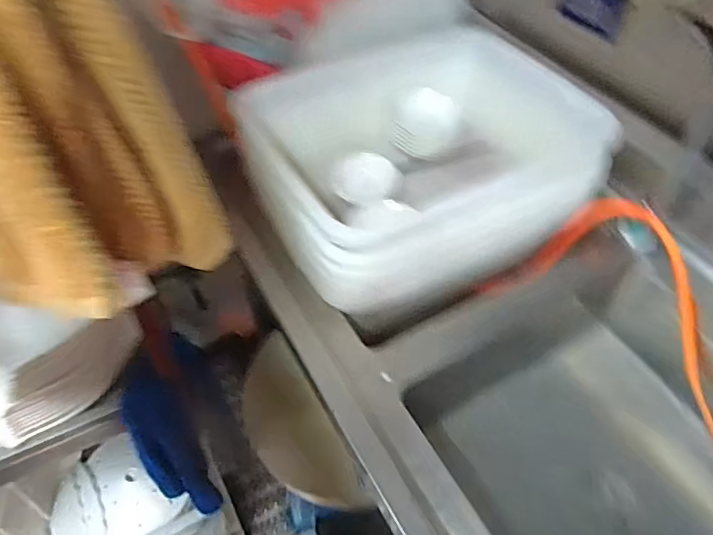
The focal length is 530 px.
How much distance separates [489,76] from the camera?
97.7 cm

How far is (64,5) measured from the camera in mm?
361

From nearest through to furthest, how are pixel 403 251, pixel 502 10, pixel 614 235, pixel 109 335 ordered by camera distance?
pixel 109 335 → pixel 403 251 → pixel 614 235 → pixel 502 10

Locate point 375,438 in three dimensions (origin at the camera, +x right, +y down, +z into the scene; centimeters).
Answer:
(2.4, 21.6, 66.4)

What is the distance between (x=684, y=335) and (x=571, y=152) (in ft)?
1.142

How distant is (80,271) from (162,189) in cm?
13.5

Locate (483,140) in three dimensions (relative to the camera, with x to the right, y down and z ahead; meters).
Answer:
(0.240, -0.240, 0.992)

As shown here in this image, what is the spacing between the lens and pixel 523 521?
2.723ft

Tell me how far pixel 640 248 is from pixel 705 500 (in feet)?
1.307

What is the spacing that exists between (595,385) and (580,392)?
0.029 m

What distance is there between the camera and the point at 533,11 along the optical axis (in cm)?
112.8

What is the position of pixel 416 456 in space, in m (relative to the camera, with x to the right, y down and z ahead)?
(0.074, 0.234, 0.651)

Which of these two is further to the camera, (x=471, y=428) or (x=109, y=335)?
(x=471, y=428)

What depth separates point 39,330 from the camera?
56.6 cm

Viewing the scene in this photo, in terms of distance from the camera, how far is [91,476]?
3.384 feet

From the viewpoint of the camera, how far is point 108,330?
630 mm

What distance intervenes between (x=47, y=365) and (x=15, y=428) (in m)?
0.134

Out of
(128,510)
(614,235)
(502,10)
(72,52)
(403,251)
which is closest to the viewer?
(72,52)

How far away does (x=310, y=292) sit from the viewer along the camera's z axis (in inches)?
31.54

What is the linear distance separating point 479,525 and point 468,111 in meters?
0.717

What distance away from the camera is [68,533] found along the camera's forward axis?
1.011m

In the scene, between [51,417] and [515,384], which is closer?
[51,417]
